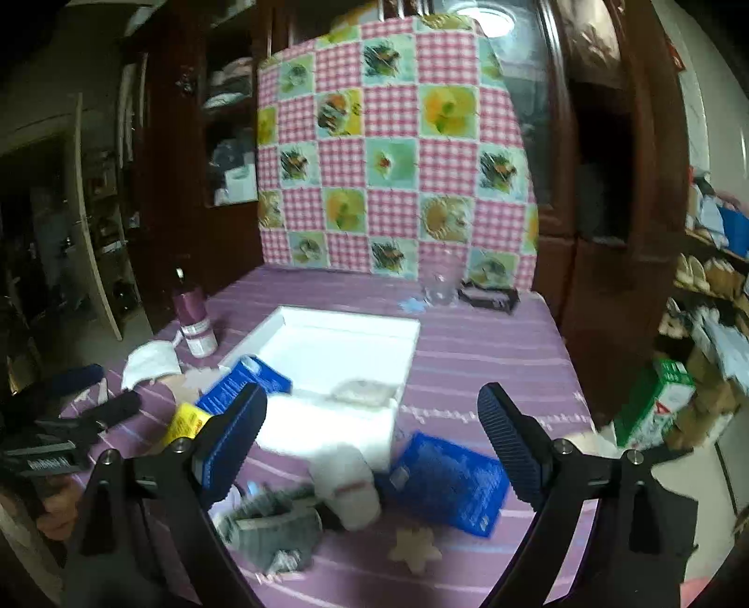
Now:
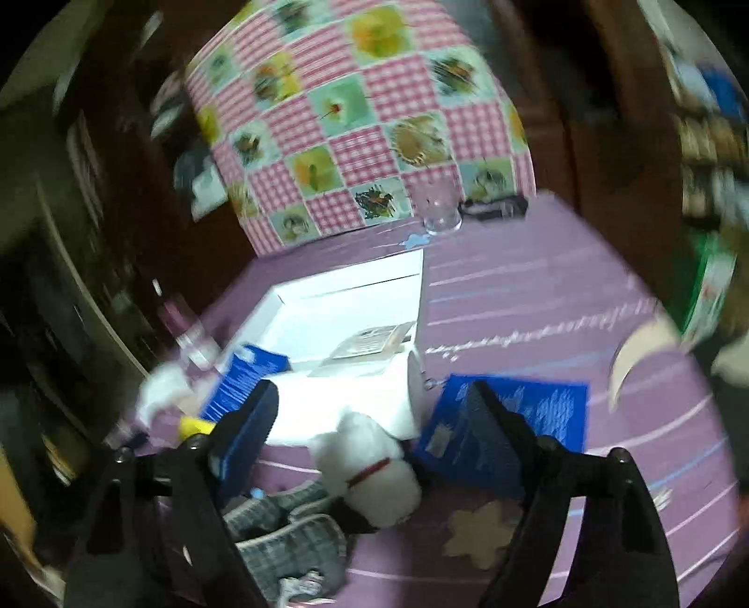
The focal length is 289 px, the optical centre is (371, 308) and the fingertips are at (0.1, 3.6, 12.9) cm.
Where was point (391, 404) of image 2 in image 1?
[374, 444]
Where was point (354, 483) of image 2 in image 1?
[338, 493]
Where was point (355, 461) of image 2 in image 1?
[343, 478]
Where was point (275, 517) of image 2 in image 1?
[271, 505]
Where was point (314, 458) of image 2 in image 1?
[313, 468]
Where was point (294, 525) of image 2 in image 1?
[291, 512]
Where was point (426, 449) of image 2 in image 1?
[391, 481]
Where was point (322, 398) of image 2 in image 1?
[320, 424]
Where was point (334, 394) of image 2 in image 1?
[331, 425]
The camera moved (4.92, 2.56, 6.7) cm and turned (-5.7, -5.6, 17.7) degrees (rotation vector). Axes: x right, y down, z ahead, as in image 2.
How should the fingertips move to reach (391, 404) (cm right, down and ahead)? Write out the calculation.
In image 1: (374, 444)
Lens distortion: too large to triangulate
Estimated depth ≈ 18.5 cm
Right of the camera ≈ 1.3 cm
Down from the camera ≈ 6.4 cm
From the fingertips = (right, down, depth) - fingertips = (1.3, 6.4, 18.5) - (0.1, 3.6, 12.9) = (1.2, 2.8, 5.6) cm
Between the fingers? no
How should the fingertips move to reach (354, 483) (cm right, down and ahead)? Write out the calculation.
In image 1: (338, 493)
Lens distortion: too large to triangulate
Estimated depth ≈ 15.4 cm
Right of the camera ≈ -1.0 cm
Down from the camera ≈ 10.8 cm
From the fingertips = (right, down, depth) - fingertips = (-1.0, 10.8, 15.4) - (0.1, 3.6, 12.9) = (-1.1, 7.2, 2.5) cm
Between the fingers? no
